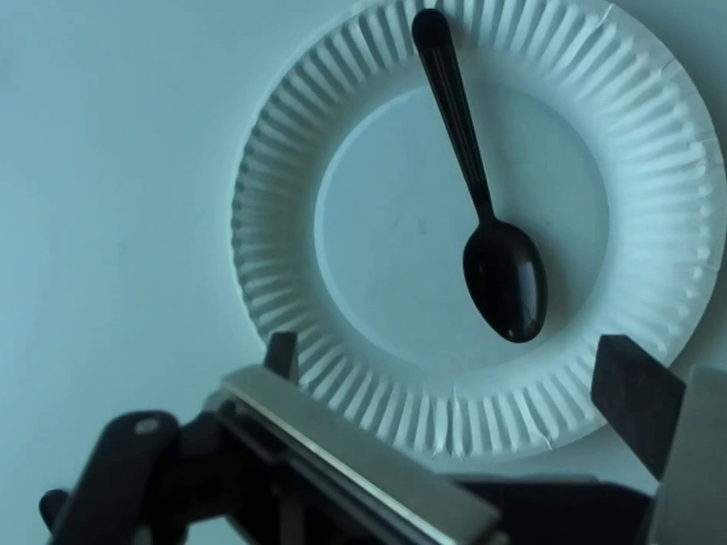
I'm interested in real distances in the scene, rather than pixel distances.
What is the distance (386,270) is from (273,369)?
0.495 feet

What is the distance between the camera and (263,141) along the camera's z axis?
265 millimetres

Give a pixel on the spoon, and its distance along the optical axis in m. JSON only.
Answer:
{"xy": [477, 179], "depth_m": 0.260}

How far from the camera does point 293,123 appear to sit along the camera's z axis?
0.876ft

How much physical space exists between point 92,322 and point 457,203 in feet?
0.674

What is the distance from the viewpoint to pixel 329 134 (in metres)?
0.273

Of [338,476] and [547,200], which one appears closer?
[338,476]

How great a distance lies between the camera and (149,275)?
0.965 ft

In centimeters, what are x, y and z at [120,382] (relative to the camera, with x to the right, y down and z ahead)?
(-13.4, 6.1, 30.1)

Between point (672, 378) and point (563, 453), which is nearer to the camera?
point (672, 378)

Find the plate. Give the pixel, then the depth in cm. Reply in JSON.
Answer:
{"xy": [658, 188], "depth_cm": 25.3}

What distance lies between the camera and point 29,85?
29.4 cm

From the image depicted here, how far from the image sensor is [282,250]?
0.913 ft

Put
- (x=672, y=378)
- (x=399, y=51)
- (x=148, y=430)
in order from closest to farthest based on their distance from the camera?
1. (x=148, y=430)
2. (x=672, y=378)
3. (x=399, y=51)

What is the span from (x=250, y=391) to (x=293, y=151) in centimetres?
18.2

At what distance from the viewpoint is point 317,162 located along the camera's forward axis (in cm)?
27.6

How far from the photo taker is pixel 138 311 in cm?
29.7

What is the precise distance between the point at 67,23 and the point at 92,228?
10.8 cm

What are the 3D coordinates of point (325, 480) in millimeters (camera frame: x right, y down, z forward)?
(-6, 32, 86)
